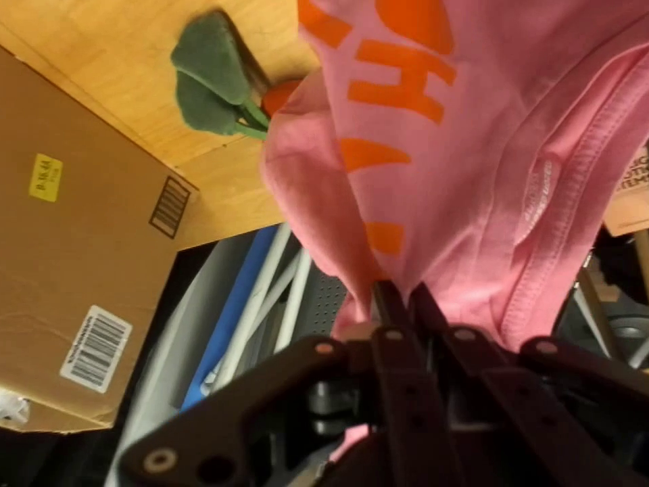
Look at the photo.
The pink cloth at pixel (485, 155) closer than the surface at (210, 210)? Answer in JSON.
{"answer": true}

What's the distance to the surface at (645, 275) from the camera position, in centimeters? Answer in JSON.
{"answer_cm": 127.5}

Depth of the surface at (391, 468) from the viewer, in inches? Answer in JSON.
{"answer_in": 3.1}

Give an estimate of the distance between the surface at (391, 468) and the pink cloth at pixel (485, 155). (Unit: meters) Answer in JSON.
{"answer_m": 0.131}

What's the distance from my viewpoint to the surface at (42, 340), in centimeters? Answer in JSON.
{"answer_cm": 45.7}

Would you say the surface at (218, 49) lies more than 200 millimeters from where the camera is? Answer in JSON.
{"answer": true}

